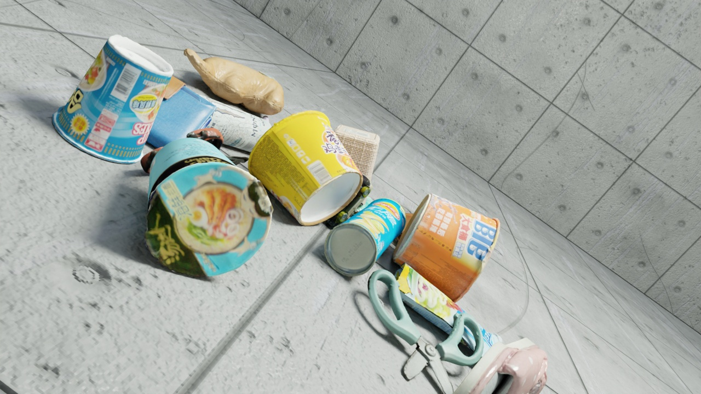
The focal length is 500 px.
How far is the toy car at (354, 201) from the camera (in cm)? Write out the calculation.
Edge pixels: (369, 180), (330, 228)
Real size parallel to the image plane ≈ 9.3 cm
Size in the image = √((369 − 330)² + (228 − 180)²) = 62 px
Depth = focal length × real size ÷ size in the image = 500 × 9.3 ÷ 62 = 75.0 cm
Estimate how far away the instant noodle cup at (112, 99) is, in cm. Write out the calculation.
Edge pixels: (143, 46), (87, 153)
Real size parallel to the image plane ≈ 13.1 cm
Size in the image = √((143 − 87)² + (153 − 46)²) = 121 px
Depth = focal length × real size ÷ size in the image = 500 × 13.1 ÷ 121 = 54.1 cm
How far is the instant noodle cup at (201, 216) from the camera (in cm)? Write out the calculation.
Edge pixels: (199, 138), (200, 277)
Real size parallel to the image plane ≈ 13.3 cm
Size in the image = √((200 − 199)² + (277 − 138)²) = 139 px
Depth = focal length × real size ÷ size in the image = 500 × 13.3 ÷ 139 = 47.8 cm
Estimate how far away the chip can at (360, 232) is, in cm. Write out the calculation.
Edge pixels: (332, 268), (397, 203)
Real size parallel to the image plane ≈ 13.3 cm
Size in the image = √((397 − 332)² + (268 − 203)²) = 92 px
Depth = focal length × real size ÷ size in the image = 500 × 13.3 ÷ 92 = 72.3 cm
